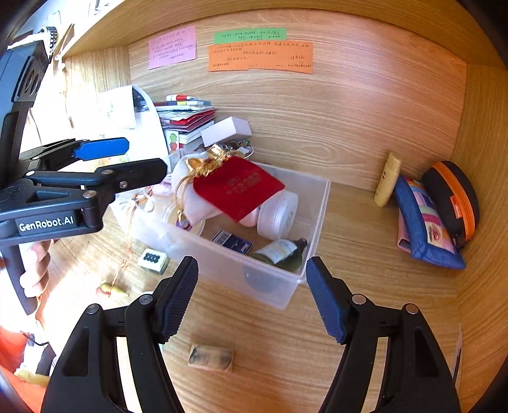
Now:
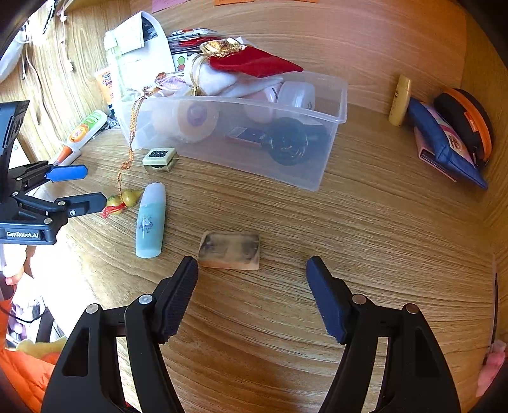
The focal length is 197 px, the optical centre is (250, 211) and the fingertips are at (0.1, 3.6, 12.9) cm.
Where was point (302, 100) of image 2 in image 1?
[283, 212]
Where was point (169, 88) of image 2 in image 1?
[158, 193]
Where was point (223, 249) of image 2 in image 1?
[206, 360]
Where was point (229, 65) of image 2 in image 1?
[212, 191]
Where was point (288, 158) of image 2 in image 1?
[261, 288]
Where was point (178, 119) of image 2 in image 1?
[168, 228]
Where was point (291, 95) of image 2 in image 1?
[273, 206]
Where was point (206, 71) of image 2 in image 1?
[190, 195]
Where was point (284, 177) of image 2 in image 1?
[258, 296]
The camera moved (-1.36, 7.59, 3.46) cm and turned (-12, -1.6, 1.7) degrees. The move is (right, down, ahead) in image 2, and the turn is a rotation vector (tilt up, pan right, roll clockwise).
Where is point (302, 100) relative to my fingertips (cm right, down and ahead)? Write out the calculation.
Match in image 1: (283, 212)
Lens distortion: too large to triangulate
Depth by eye ~ 17.9 cm
Right of the camera ~ 5.4 cm
Down from the camera ~ -11.8 cm
From the fingertips = (right, down, depth) - fingertips = (5.4, -11.8, 17.9) - (0.1, 3.6, 12.9) = (5.3, -15.4, 5.0) cm
Between the fingers? no
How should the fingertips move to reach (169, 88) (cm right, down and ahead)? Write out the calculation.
Match in image 1: (158, 193)
Lens distortion: too large to triangulate
Depth by eye ~ 17.9 cm
Right of the camera ~ -9.4 cm
Down from the camera ~ -14.1 cm
From the fingertips = (right, down, depth) - fingertips = (-9.4, -14.1, 17.9) - (0.1, 3.6, 12.9) = (-9.5, -17.7, 5.0) cm
Between the fingers? no
